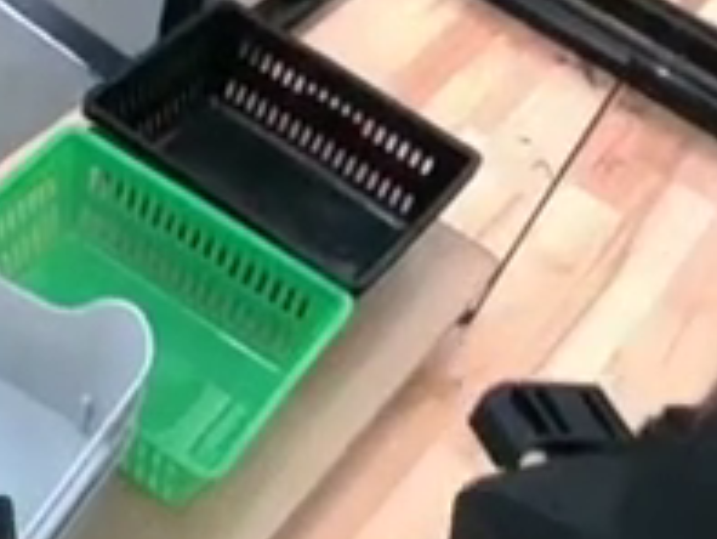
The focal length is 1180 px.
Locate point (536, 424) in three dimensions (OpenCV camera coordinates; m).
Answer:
(0.060, 0.055, 0.429)

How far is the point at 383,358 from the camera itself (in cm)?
56.9

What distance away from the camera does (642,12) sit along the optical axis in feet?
2.823

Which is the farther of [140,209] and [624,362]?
[624,362]

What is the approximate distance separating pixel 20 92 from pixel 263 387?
1.446m

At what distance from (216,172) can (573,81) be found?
311mm

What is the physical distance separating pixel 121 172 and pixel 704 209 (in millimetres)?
399

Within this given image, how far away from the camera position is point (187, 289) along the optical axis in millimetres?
547

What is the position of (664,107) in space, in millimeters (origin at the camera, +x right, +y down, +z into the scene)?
(193, -104, 829)

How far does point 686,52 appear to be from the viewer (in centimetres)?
85.2

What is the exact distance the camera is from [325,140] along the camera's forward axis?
614 mm

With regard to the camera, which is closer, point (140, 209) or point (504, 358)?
point (140, 209)

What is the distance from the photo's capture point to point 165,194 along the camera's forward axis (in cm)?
52.2

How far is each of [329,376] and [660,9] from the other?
0.442m

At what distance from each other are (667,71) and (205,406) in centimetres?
44.5

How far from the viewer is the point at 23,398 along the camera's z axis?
0.433m

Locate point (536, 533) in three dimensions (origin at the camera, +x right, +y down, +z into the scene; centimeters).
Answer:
(1.4, 2.1, 9.7)

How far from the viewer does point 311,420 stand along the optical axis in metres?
0.534

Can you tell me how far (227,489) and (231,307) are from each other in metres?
0.086

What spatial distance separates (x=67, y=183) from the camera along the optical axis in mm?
531
